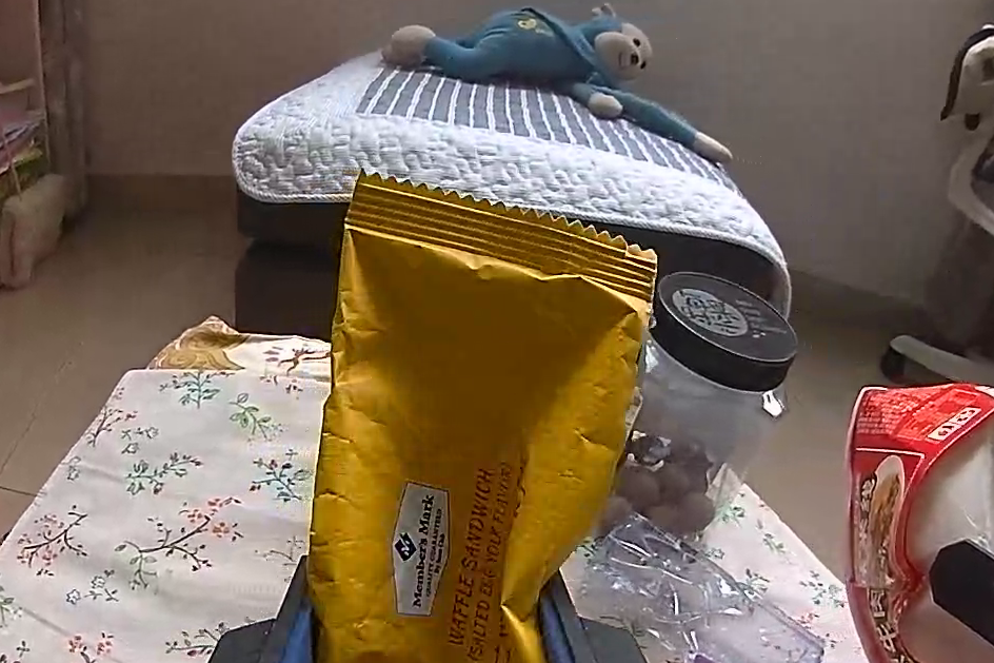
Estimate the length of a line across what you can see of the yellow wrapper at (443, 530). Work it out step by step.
Physical size ≈ 4.3 cm
Edges: (313, 521), (578, 541)
Size in the image = √((578 − 313)² + (541 − 521)²) = 266 px
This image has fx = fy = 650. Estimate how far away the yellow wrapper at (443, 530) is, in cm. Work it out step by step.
Depth = focal length × physical size ÷ size in the image = 650 × 4.3 ÷ 266 = 10.5 cm
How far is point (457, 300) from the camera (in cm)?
11.2
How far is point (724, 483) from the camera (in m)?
0.376
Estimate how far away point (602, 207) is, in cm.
56.3
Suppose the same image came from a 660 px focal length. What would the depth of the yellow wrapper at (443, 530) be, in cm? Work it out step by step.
Depth = focal length × physical size ÷ size in the image = 660 × 4.3 ÷ 266 = 10.7 cm
